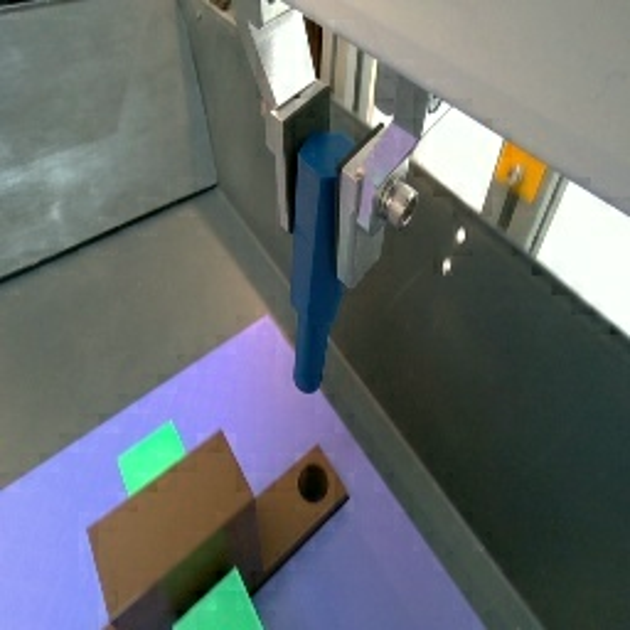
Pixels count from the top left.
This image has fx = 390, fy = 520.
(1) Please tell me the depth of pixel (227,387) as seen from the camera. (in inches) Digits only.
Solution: 11.1
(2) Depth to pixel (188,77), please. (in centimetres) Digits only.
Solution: 49.9
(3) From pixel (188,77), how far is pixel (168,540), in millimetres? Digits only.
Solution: 471
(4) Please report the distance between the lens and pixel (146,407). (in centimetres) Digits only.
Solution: 27.2
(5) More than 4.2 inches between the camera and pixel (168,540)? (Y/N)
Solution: Y
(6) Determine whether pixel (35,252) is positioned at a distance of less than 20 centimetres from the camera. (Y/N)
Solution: N
